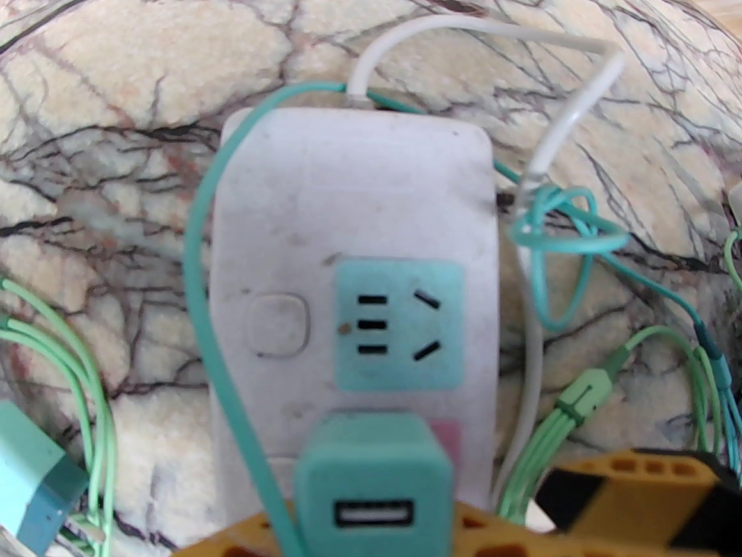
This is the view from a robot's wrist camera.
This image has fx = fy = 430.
[request] If pixel rows were numbered from the bottom of the photo upward, which of the socket or the teal plug would sit on a lower-numbered row?
Options: the socket | the teal plug
[reply] the teal plug
[request] Applying a synthetic depth-of-field filter focused right near the lens, which would lose less detail, the free teal outlet or the teal plug?
Options: the teal plug | the free teal outlet
[reply] the teal plug
[request] With y measured downward from the top of the image, whose center has the higher y number, the teal plug or the free teal outlet?
Options: the free teal outlet | the teal plug
[reply] the teal plug
